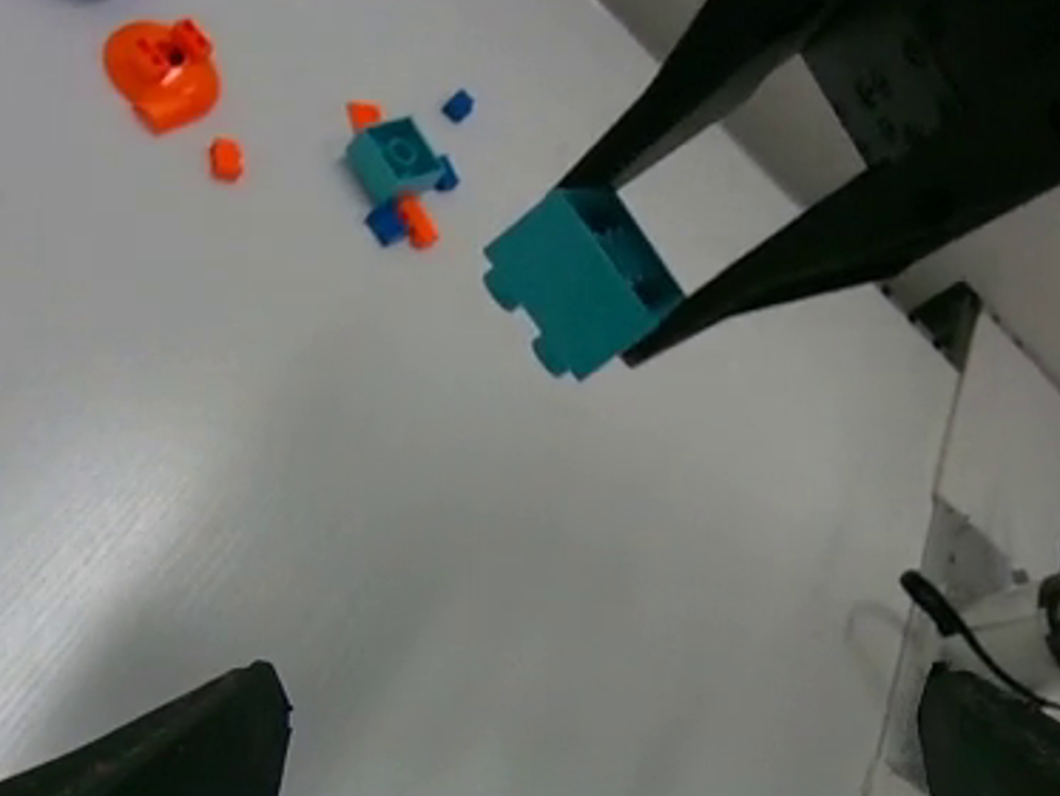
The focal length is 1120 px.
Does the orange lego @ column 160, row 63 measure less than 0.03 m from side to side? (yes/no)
No.
